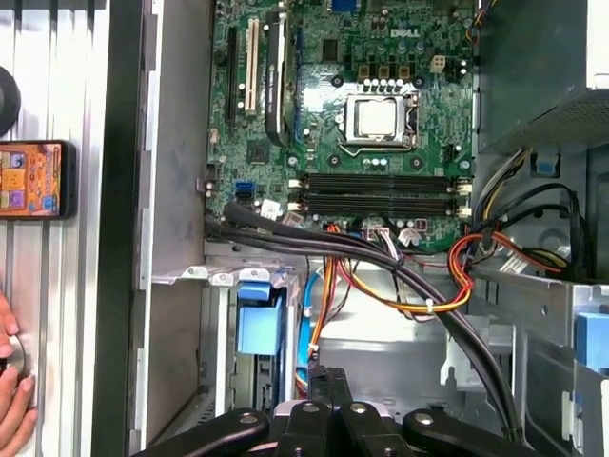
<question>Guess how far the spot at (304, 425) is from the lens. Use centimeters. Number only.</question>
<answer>10.0</answer>
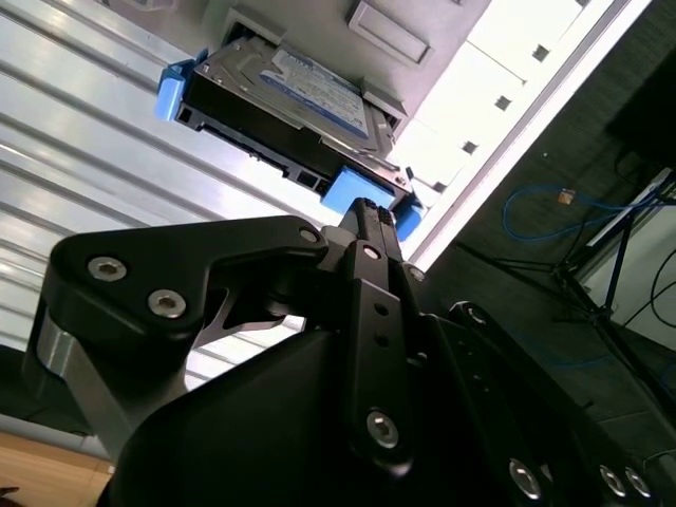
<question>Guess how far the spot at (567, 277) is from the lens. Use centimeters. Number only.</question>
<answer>123.7</answer>
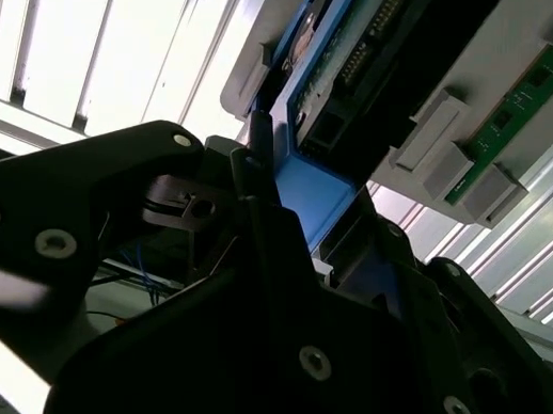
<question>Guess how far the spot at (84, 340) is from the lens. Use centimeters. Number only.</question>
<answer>6.4</answer>
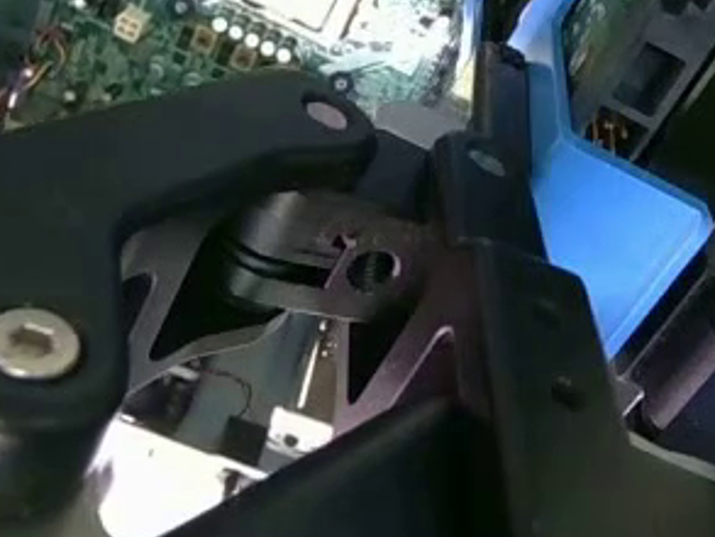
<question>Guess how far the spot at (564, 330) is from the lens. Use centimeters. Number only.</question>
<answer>8.9</answer>
